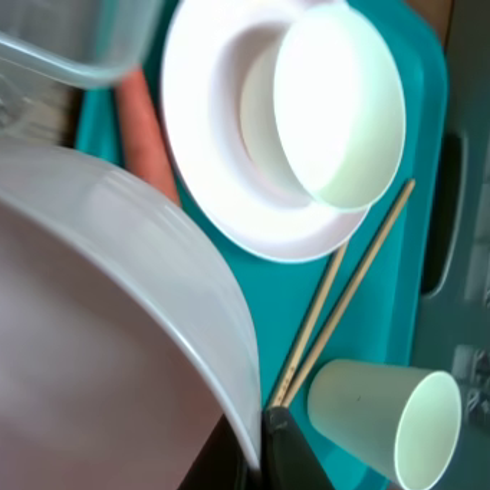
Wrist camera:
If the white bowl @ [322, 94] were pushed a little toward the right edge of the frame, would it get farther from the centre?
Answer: Yes.
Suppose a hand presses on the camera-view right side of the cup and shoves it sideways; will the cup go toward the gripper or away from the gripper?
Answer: Toward the gripper.
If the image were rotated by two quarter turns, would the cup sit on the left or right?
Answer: Left.
